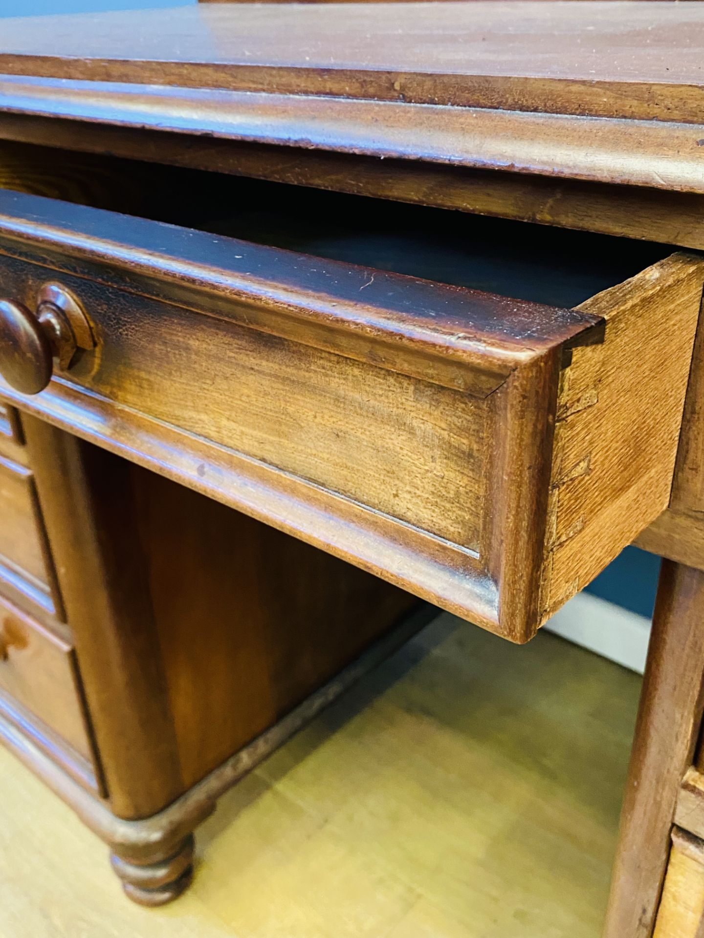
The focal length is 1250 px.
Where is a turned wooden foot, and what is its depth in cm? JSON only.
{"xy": [156, 874], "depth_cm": 122.0}
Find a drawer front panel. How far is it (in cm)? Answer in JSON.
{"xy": [296, 410], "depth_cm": 79.4}
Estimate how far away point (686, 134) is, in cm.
74.4
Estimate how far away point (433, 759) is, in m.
1.390
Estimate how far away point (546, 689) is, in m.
1.480
